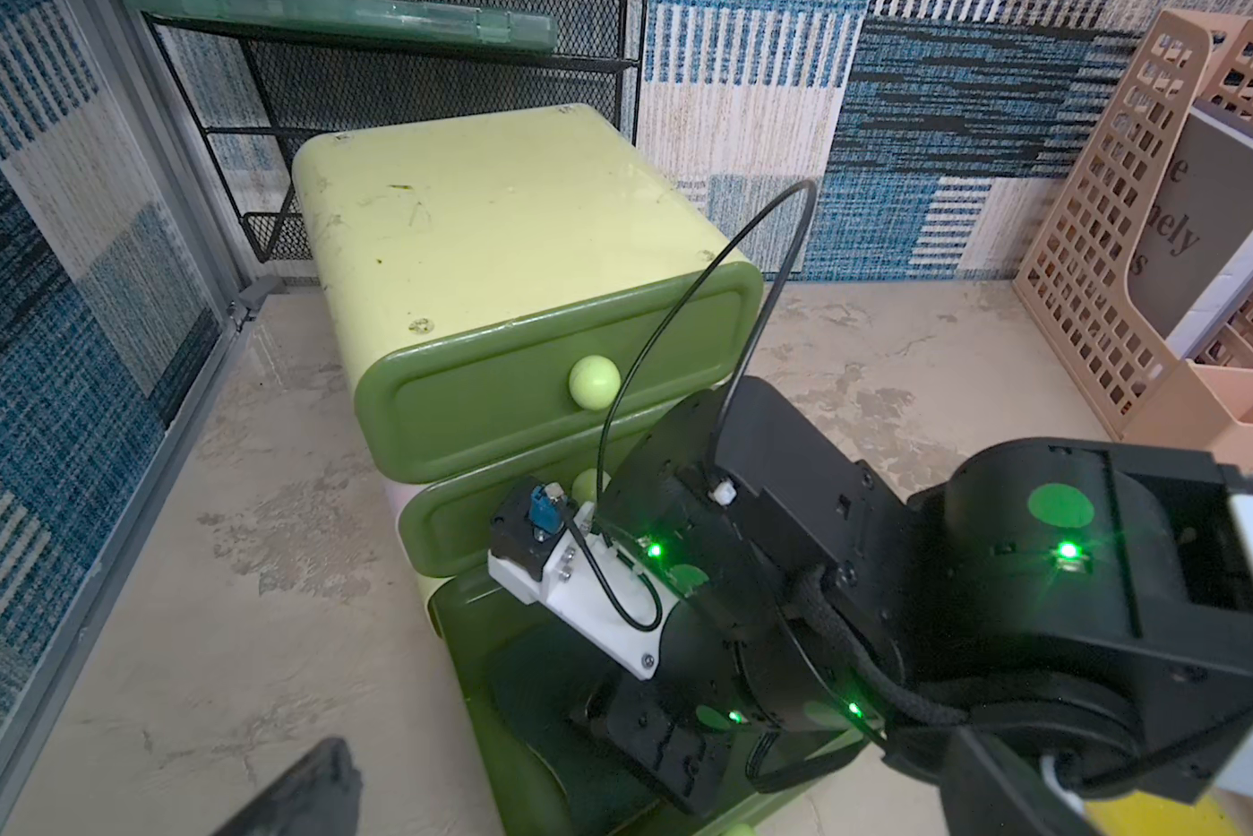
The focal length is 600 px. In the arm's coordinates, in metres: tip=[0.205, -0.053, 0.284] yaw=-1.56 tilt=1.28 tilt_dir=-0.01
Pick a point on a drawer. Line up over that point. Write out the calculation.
Drawer: at (458, 404)
Where the gripper would land: below the picture
Error right in the picture ≈ -0.084 m
Error up in the picture ≈ 0.169 m
Picture right, in the arm's axes = (cos(yaw), sin(yaw)) = (cos(-1.56), sin(-1.56)) = (0.011, -1.000)
Picture up, in the arm's axes = (-sin(yaw), cos(yaw)) = (1.000, 0.011)
Move = error right × picture right + error up × picture up = -0.084 × (0.011, -1.000) + 0.169 × (1.000, 0.011) = (0.168, 0.086) m
Target = tip + move = (0.205, -0.053) + (0.168, 0.086) = (0.373, 0.033) m
Length of the move = √(0.168² + 0.086²) = 0.189 m
Lined up already (within 0.02 m)? 0.189 ≥ 0.02, so no
